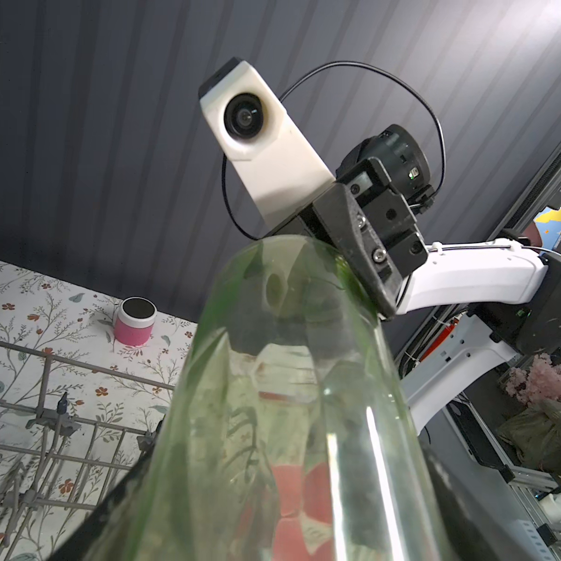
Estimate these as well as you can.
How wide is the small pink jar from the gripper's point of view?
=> roughly 6 cm
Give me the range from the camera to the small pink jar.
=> roughly 55 cm
